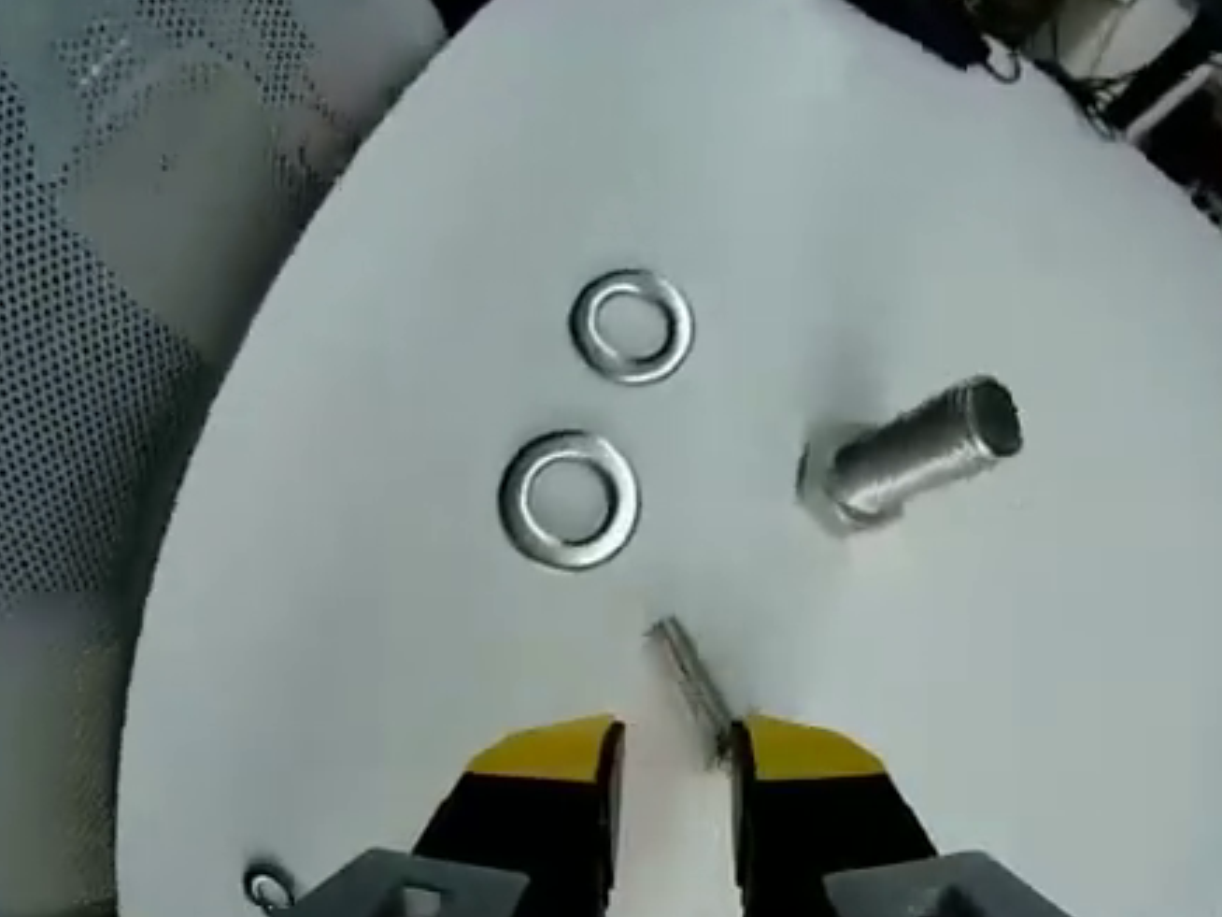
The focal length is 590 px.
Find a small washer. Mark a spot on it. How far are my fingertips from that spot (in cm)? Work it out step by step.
Where the fingertips would meet: pixel (698, 700), depth ≈ 12.8 cm
Small washer: pixel (573, 444), depth ≈ 15.7 cm
Forward = object depth - fingertip depth = 15.7 - 12.8 = 2.9 cm
Right of the fingertips ≈ -3.2 cm
Down from the fingertips ≈ -5.9 cm
Distance = √(forward² + right² + down²) = √(2.9² + (-3.2)² + (-5.9)²) = 7.3 cm
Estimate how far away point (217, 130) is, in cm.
13.3
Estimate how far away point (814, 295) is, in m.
0.19
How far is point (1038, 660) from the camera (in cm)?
17.3
